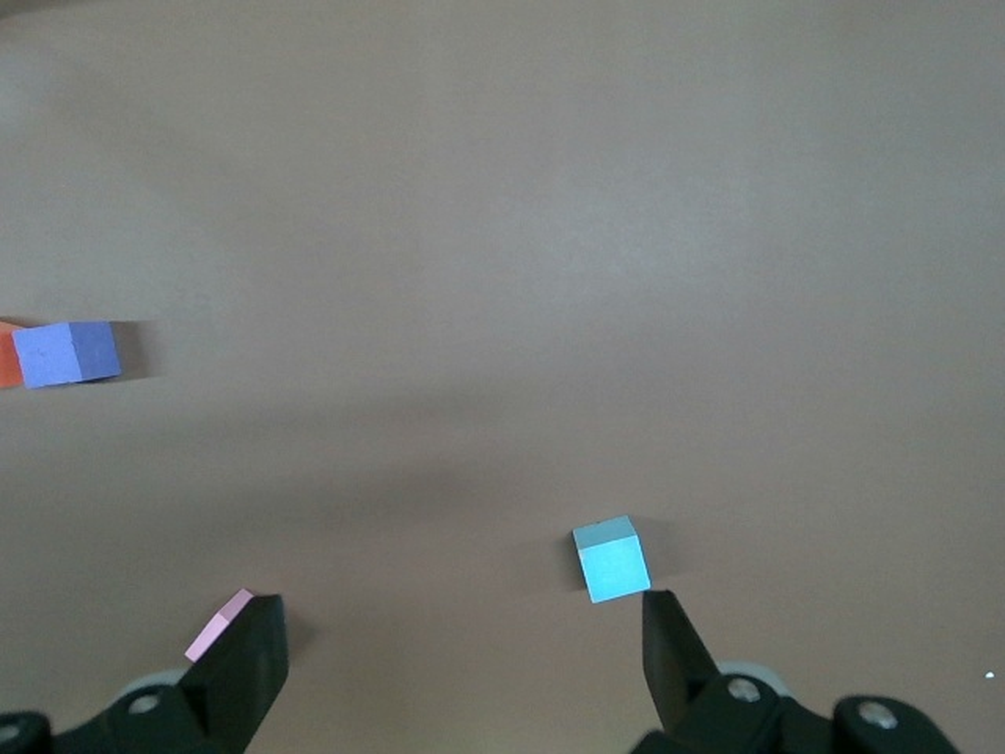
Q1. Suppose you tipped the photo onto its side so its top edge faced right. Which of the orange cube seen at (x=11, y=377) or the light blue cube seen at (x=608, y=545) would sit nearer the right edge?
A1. The orange cube

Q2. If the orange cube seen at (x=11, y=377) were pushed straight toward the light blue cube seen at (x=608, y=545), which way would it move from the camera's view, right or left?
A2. Right

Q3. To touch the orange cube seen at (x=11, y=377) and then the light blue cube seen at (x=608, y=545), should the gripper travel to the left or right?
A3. Right

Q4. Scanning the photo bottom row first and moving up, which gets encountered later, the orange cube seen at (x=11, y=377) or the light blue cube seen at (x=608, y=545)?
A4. The orange cube

